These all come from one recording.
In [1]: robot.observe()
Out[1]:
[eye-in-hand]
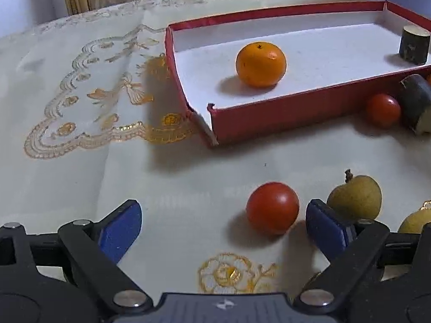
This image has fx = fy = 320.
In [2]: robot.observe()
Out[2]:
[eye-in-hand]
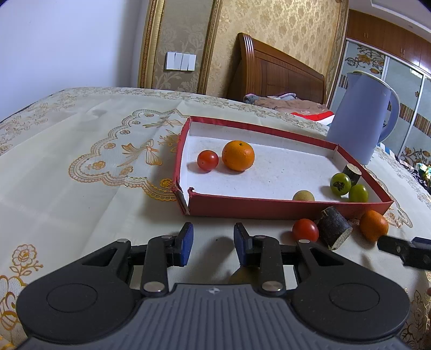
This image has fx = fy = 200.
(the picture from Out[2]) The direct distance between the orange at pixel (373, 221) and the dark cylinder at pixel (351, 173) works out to 11 centimeters.
